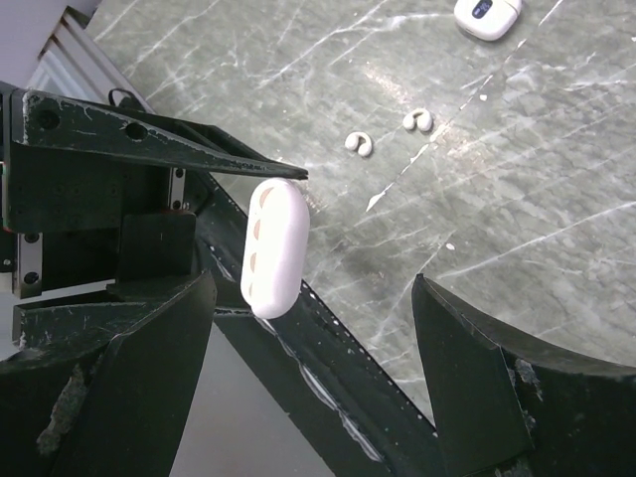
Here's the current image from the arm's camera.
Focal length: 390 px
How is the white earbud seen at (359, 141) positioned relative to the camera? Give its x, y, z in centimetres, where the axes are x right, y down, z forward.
3.5, -9.8, 40.5
